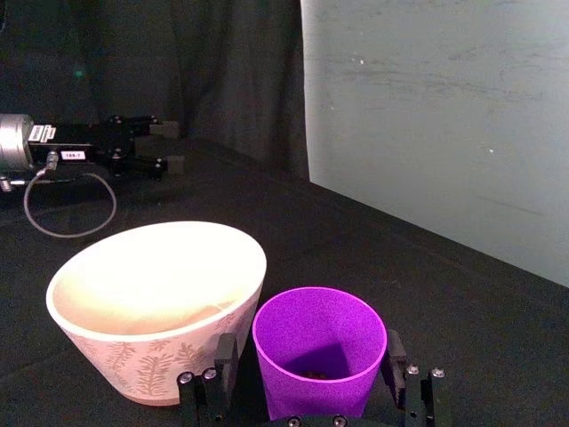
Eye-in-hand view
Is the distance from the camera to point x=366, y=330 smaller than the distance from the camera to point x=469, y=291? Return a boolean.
True
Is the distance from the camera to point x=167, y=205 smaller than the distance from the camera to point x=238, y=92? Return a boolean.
True
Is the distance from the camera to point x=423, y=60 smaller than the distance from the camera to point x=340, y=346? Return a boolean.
False
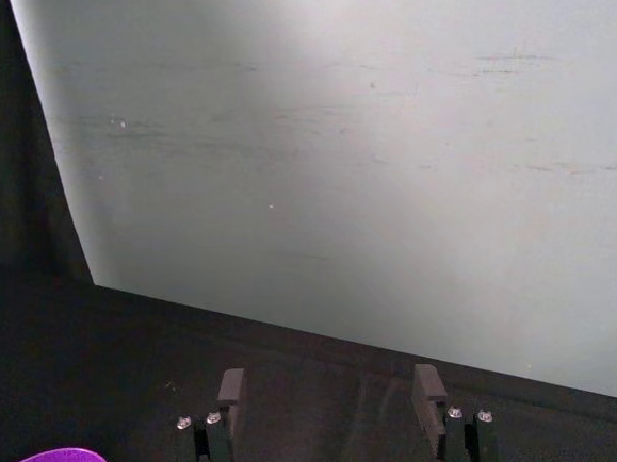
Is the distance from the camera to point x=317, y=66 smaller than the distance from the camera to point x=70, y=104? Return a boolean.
True
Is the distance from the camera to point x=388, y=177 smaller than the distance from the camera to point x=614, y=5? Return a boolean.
False
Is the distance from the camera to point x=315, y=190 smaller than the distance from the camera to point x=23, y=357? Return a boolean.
False
